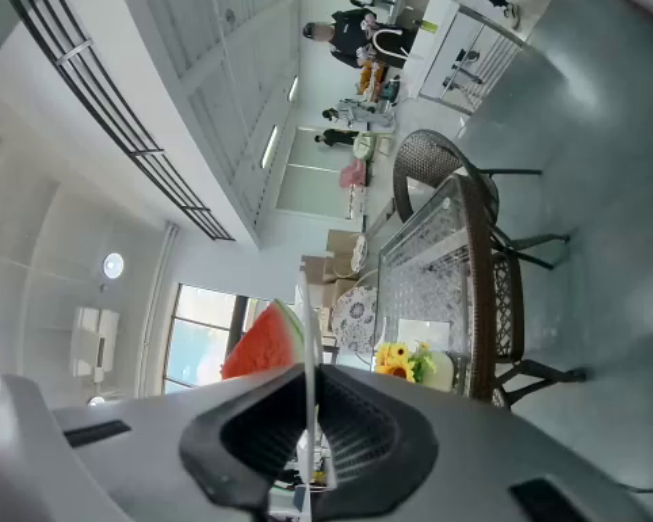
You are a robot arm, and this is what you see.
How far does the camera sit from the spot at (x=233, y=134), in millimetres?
2734 mm

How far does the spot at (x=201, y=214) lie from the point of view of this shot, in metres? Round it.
3.42 m

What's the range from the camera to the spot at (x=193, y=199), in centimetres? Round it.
294 cm

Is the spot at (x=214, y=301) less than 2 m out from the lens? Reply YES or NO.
NO

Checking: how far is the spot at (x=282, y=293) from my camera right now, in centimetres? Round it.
441 cm

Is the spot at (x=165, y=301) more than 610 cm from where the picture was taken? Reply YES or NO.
NO

